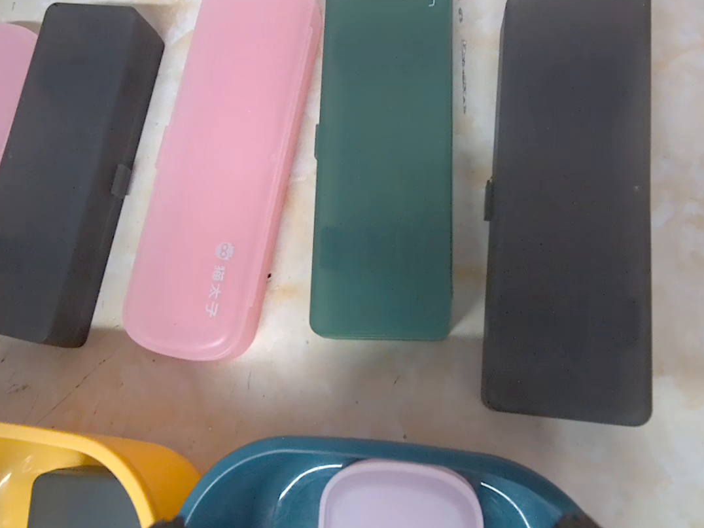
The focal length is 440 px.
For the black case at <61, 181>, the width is 8.3 centimetres.
